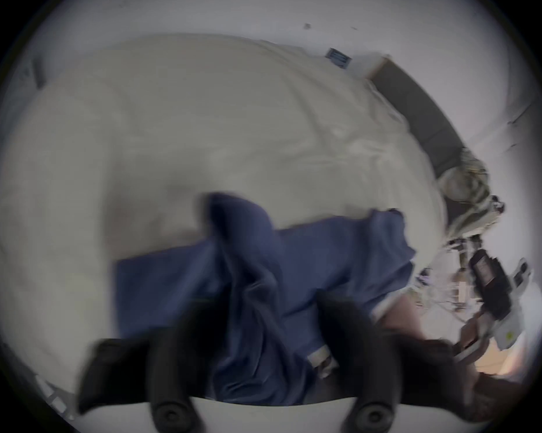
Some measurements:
- Along the viewing direction, how far away is the point at x=268, y=205? [m] Number only.
= 0.196
- Please verify whether the lens is less than 0.73m from the point at x=349, y=98. (yes/no)
= Yes.
- How far into the scene is the point at x=216, y=160, counting from the camera? [m] Number only.
= 0.186
